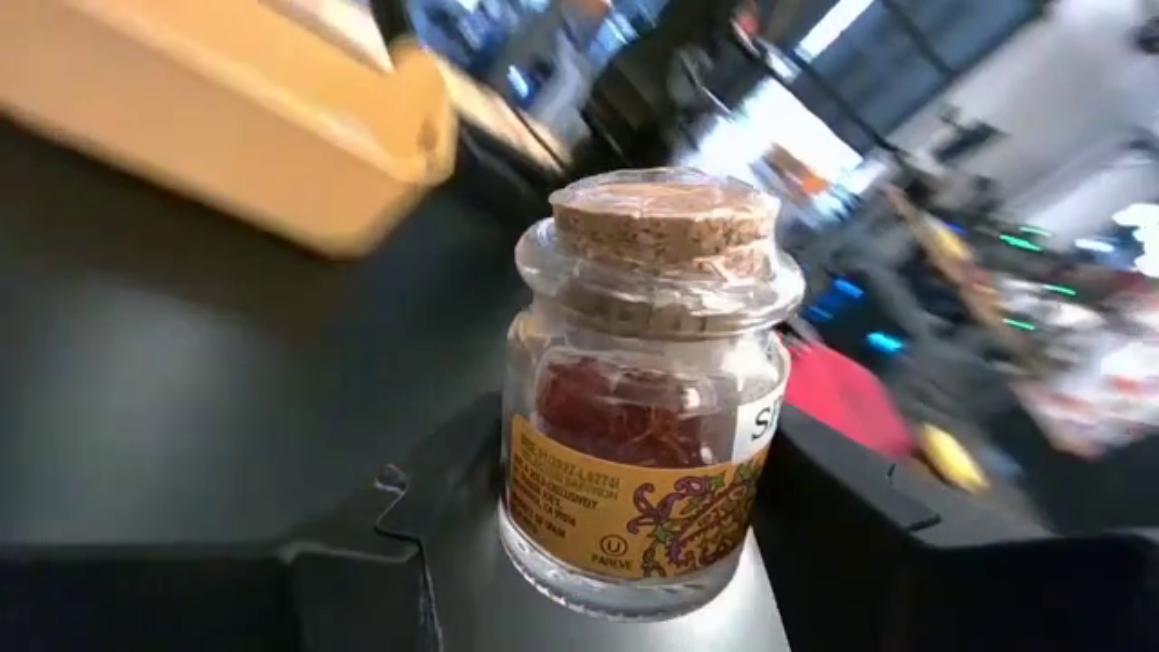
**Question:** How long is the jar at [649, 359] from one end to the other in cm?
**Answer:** Somewhere around 6.4 cm.

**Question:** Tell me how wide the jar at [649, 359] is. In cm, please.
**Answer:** 3.6 cm

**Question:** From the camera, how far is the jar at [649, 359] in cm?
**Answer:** Around 6.9 cm.

